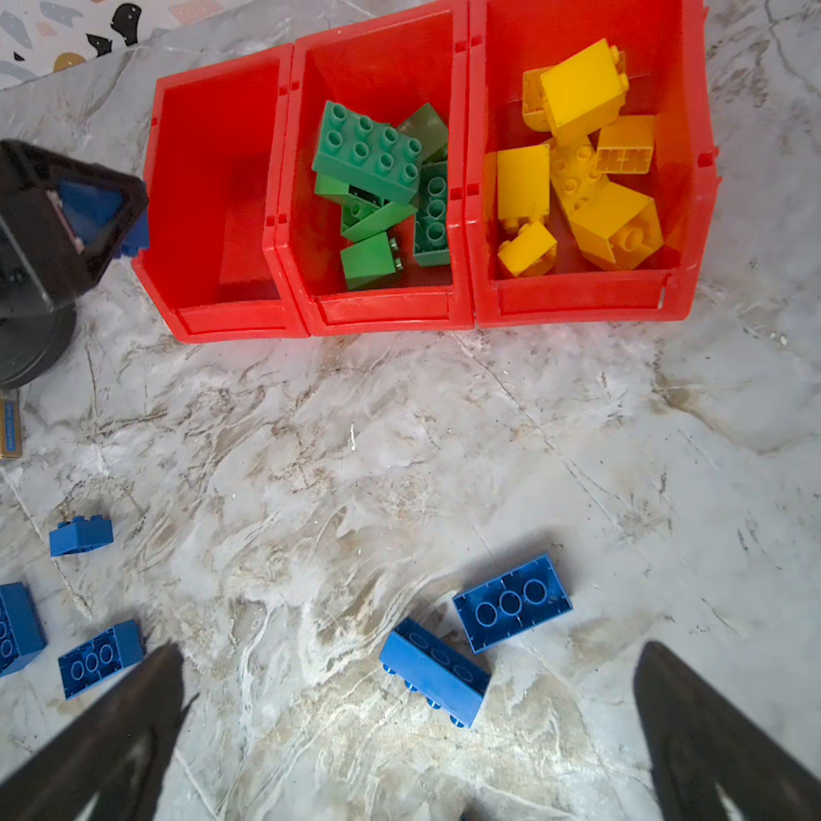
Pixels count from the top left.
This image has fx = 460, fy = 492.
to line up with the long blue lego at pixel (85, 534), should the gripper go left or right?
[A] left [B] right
[A] left

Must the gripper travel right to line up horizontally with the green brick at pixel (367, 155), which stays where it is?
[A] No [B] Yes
[A] No

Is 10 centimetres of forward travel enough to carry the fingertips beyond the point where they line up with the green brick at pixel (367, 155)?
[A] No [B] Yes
[A] No

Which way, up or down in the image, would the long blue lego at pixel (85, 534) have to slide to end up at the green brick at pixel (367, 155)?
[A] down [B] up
[B] up

